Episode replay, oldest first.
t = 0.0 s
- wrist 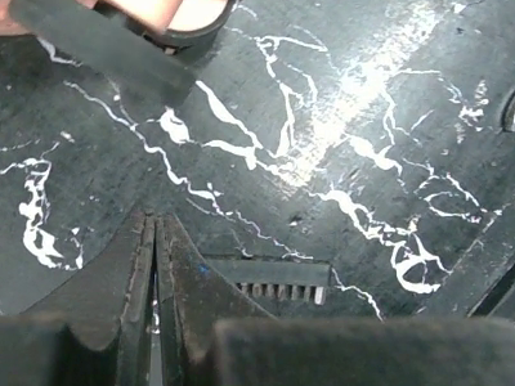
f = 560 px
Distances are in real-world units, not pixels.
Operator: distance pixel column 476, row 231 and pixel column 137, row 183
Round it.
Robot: ~0.20 meters
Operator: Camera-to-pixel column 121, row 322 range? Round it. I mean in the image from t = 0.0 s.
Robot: ~0.07 meters
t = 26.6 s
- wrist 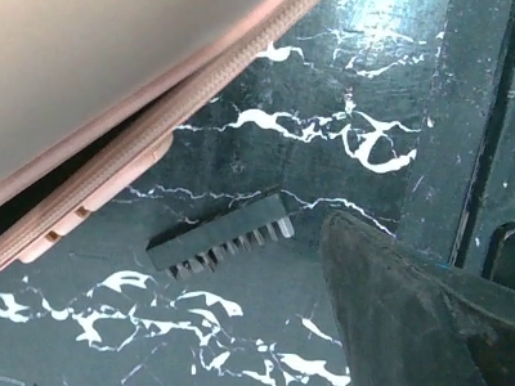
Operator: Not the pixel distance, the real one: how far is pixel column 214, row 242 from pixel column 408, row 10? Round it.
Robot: ~0.15 meters
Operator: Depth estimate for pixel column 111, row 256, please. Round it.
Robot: ~0.30 meters
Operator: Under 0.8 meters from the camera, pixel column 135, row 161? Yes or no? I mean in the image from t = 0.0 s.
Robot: Yes
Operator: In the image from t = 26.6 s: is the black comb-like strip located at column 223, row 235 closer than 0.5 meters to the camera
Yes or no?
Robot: Yes
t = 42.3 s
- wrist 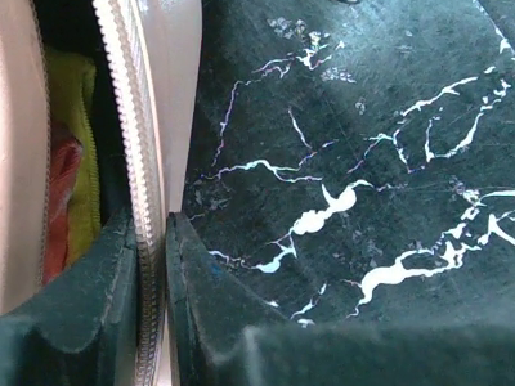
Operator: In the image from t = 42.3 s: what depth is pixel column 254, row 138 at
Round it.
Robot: ~0.22 meters
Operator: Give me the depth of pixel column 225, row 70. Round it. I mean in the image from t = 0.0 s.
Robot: ~0.32 meters
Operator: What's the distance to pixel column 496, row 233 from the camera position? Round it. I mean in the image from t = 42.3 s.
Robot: ~0.21 meters
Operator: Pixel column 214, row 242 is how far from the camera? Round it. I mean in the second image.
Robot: ~0.29 meters
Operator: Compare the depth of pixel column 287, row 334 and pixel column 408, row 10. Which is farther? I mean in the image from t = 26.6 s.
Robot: Pixel column 287, row 334
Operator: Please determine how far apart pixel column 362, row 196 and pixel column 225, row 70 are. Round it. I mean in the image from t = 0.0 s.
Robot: ~0.11 meters
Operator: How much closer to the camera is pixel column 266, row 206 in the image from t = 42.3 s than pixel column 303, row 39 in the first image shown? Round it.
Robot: 0.10 meters
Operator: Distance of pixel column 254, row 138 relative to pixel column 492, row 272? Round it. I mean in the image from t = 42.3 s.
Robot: ~0.10 meters
